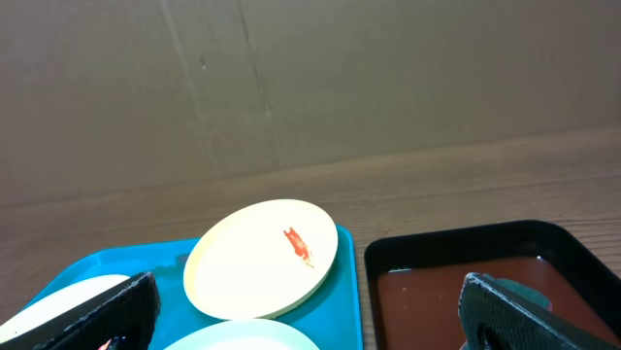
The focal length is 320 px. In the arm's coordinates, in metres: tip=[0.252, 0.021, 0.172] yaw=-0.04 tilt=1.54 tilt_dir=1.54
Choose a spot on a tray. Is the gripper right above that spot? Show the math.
Tray: pixel (326, 317)
Spot straight below the gripper: below the picture
Offset right in the picture: about -0.021 m
Offset up in the picture: about 0.142 m
Picture right, in the arm's axes = (cos(yaw), sin(yaw)) = (cos(-0.04), sin(-0.04)) = (0.999, -0.040)
Picture up, in the arm's axes = (-sin(yaw), cos(yaw)) = (0.040, 0.999)
Move = offset right * picture right + offset up * picture up = -0.021 * (0.999, -0.040) + 0.142 * (0.040, 0.999) = (-0.015, 0.143) m
Goal = tip + move = (0.252, 0.021) + (-0.015, 0.143) = (0.237, 0.164) m
Length of the move = sqrt((-0.015)^2 + 0.143^2) = 0.144 m
Lined up (within 0.02 m)? 0.144 >= 0.02, so no
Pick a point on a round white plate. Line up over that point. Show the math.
Round white plate: pixel (262, 258)
Spot straight below the gripper: below the picture
Offset right in the picture: about -0.098 m
Offset up in the picture: about 0.238 m
Picture right, in the arm's axes = (cos(yaw), sin(yaw)) = (cos(-0.04), sin(-0.04)) = (0.999, -0.040)
Picture up, in the arm's axes = (-sin(yaw), cos(yaw)) = (0.040, 0.999)
Move = offset right * picture right + offset up * picture up = -0.098 * (0.999, -0.040) + 0.238 * (0.040, 0.999) = (-0.088, 0.242) m
Goal = tip + move = (0.252, 0.021) + (-0.088, 0.242) = (0.164, 0.263) m
Length of the move = sqrt((-0.088)^2 + 0.242^2) = 0.258 m
Lined up before the move (within 0.02 m)? 0.258 >= 0.02, so no
